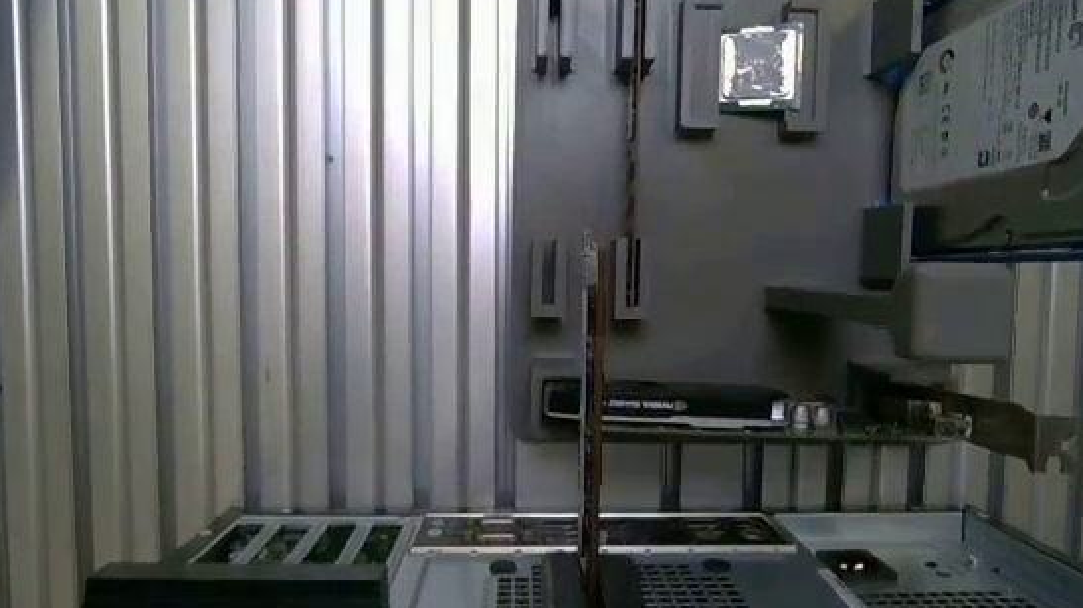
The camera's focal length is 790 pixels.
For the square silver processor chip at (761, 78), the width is 3.3 cm.
